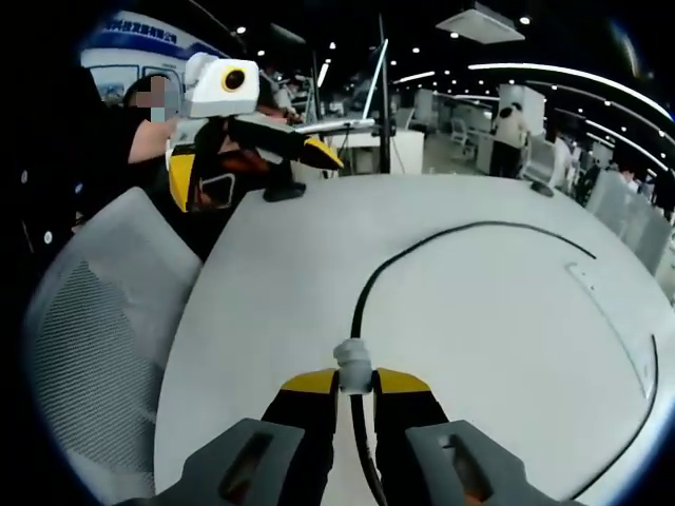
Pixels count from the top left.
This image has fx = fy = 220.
Prompt: Report the point-to-point distance between the surface at column 490, row 158 and the gland at column 353, row 364. (in inches) Number only.
Response: 155.3

Prompt: Okay, the surface at column 229, row 222 versus the gland at column 353, row 364: which one's closer to the camera?
Response: gland at column 353, row 364

Prompt: Can you tell how far the surface at column 256, row 382 is from the camera in inches? Number only.
Response: 6.3

Prompt: What is the depth value of the surface at column 425, row 280 in inches? Number only.
Response: 9.8

Prompt: Tell me which of the surface at column 384, row 356 and the surface at column 275, row 206 is more distant from the lens.
Response: surface at column 275, row 206

Prompt: Estimate how far from the lens the surface at column 328, row 344 is. (in inches) Number only.
Response: 7.5

Prompt: I want to know how far the surface at column 490, row 158 is from the camera. (in inches) Number only.
Response: 109.6

